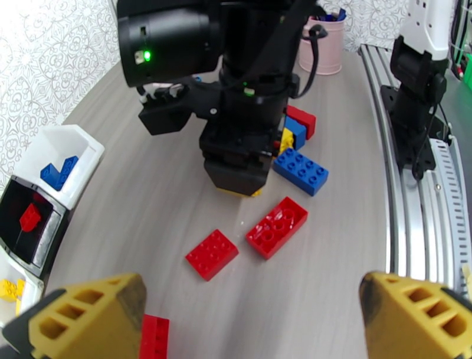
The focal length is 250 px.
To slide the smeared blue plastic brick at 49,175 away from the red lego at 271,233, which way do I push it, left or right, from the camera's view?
left

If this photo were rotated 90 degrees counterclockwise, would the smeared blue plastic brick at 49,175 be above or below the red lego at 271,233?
below

